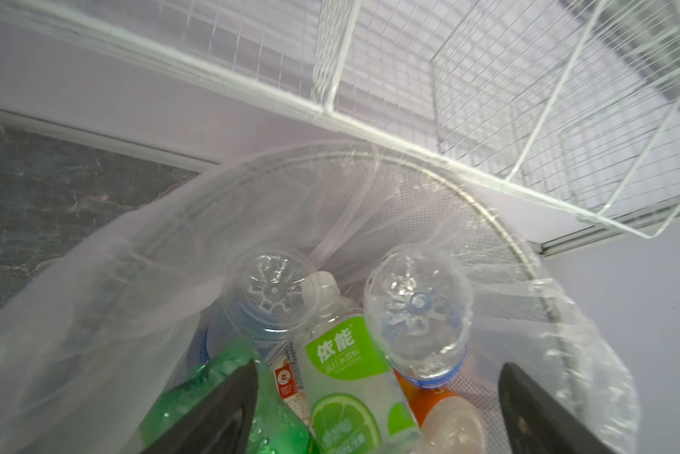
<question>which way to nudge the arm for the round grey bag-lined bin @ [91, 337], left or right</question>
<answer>From what I can see, left.</answer>
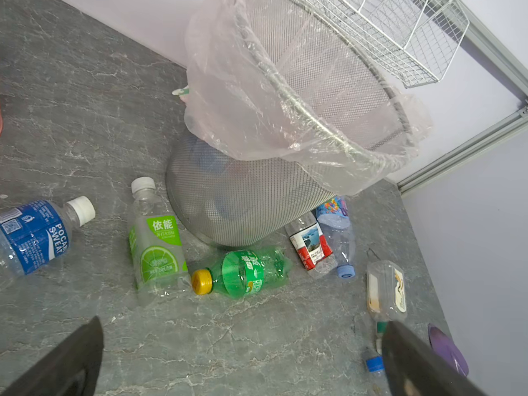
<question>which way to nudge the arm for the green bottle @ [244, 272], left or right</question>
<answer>From what I can see, right.</answer>
